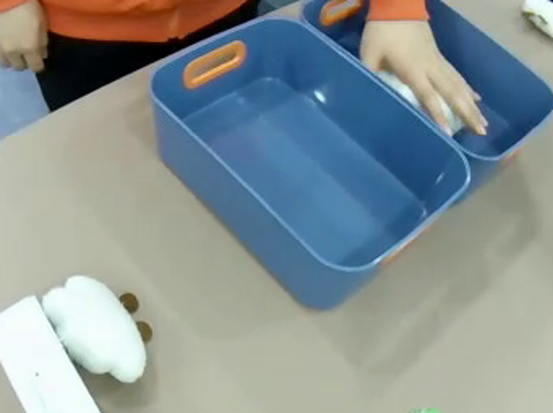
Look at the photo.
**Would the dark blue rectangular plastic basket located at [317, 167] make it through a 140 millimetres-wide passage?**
no

